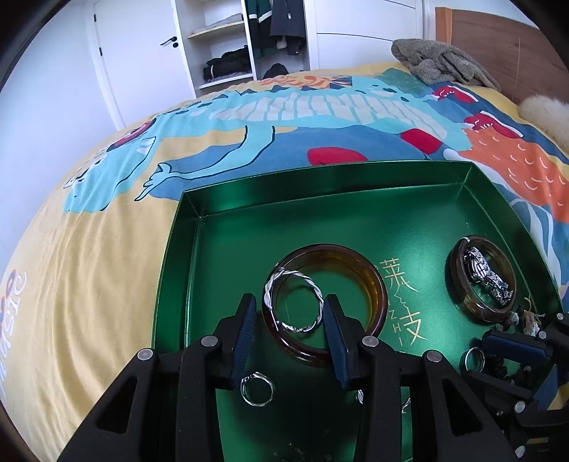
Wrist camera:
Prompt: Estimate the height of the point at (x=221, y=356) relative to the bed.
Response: Its height is 0.043 metres.

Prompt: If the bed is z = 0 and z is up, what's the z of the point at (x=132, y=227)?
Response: Its height is 0.000 metres.

